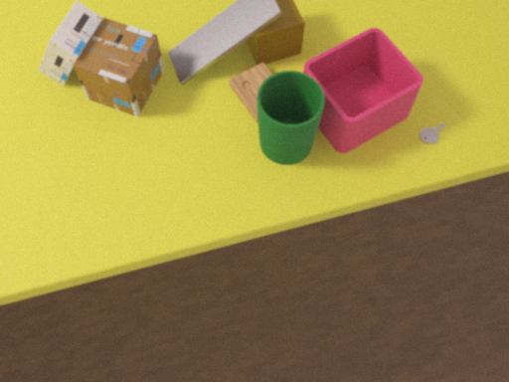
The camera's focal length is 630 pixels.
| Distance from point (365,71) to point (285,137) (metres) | 0.226 |
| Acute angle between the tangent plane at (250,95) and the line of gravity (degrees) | 89 |
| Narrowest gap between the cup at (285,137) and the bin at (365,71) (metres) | 0.010 |
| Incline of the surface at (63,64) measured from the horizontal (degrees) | 90 |
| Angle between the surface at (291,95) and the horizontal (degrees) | 87 |
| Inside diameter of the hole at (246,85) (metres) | 0.014 |
